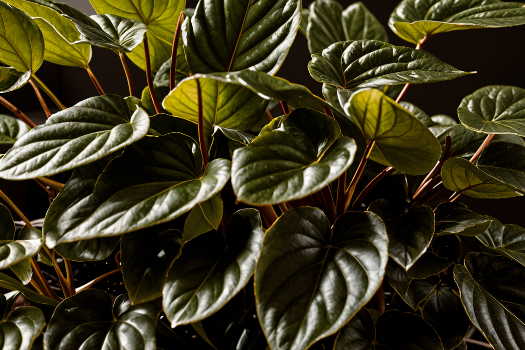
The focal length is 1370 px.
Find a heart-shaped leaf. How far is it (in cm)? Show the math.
Location: (138, 191)
Endpoints: (43, 231), (226, 159)
Size in pixels = sqrt((226 - 43)^2 + (231 - 159)^2) = 197 px
Actual size ≈ 11.3 cm
Distance from the camera = focal length * actual size / size in pixels = 1370 * 11.3 / 197 = 78.6 cm
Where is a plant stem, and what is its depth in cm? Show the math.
Location: (201, 124)
Endpoints: (197, 78), (204, 169)
Size in pixels = sqrt((204 - 197)^2 + (169 - 78)^2) = 91 px
Actual size ≈ 5.4 cm
Distance from the camera = focal length * actual size / size in pixels = 1370 * 5.4 / 91 = 81.3 cm
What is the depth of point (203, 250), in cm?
80.8
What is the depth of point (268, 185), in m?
0.760
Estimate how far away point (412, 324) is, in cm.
81.8
